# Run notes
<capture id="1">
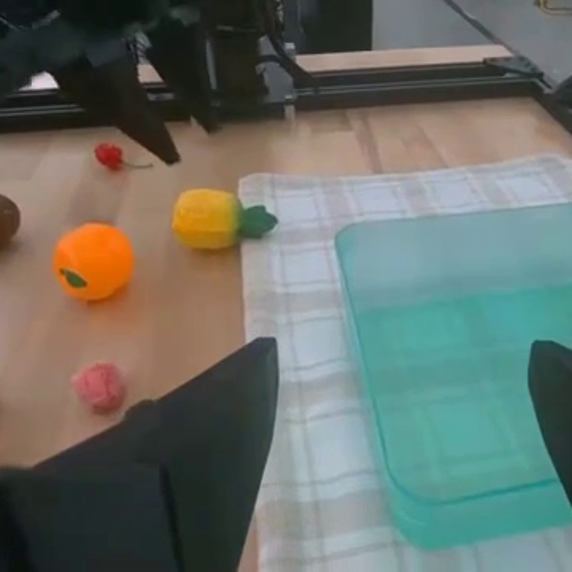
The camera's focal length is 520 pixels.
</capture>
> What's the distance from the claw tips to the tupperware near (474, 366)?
It's 247mm.
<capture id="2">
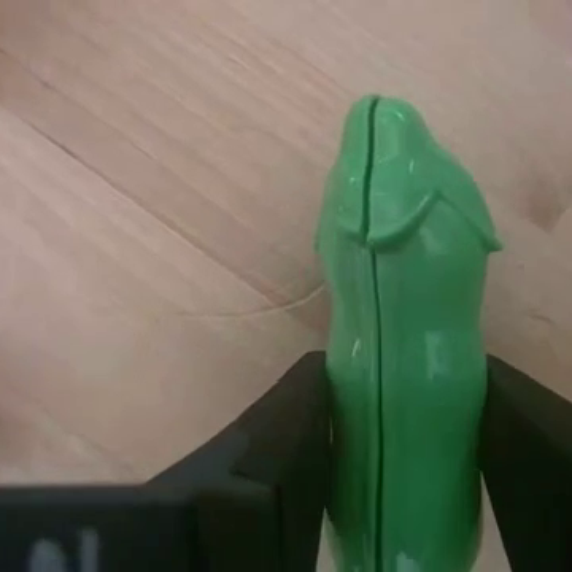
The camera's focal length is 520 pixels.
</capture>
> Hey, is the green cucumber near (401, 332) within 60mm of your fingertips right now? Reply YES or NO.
YES
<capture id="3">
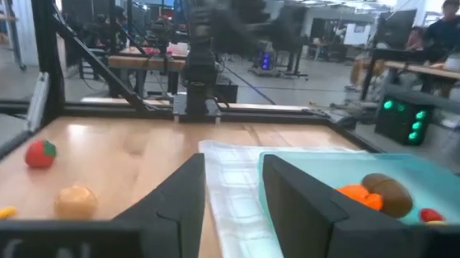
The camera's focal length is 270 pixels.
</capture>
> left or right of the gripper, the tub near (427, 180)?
Right for the tub near (427, 180).
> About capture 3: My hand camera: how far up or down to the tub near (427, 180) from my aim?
Approximately 157mm down.
